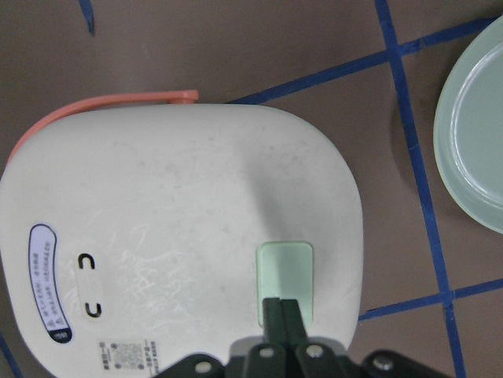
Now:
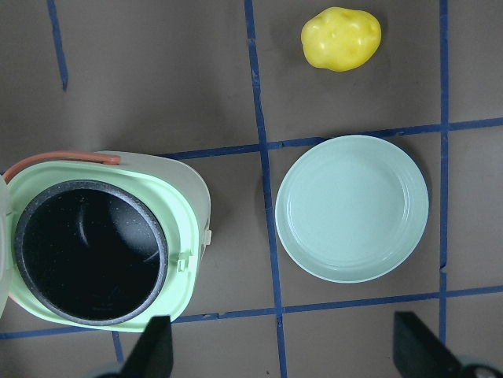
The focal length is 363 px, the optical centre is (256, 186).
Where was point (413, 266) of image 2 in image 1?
out of view
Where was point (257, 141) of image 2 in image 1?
[383, 46]
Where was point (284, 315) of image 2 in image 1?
[456, 302]
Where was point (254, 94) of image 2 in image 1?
out of view
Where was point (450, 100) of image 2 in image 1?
out of view
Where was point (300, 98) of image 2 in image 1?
out of view
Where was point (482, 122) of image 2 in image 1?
out of view
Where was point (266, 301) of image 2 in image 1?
[425, 286]
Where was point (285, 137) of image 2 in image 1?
[427, 30]
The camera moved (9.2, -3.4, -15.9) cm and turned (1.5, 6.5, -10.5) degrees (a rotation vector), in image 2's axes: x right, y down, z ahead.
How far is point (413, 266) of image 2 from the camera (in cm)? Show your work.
Match in image 1: out of view, so can't triangulate
Estimated depth ≈ 52.2 cm
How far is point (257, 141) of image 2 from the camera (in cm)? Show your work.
Match in image 1: (383, 46)
Lens distortion: small
Without the rotation = (383, 46) rotated by (-1.5, -6.5, 10.5) degrees = (359, 82)
Disparity in x = 359 − 257 = 102 px
Pixels from centre = 359 − 256 = 103 px
Depth = (focal length × move right − pixels from centre × move ahead) ÷ disparity = (363 × 9.2 − 103 × (-15.9)) ÷ 102 = (3339.6 − (-1637.7)) ÷ 102 = 4977.3 ÷ 102 = 48.8 cm
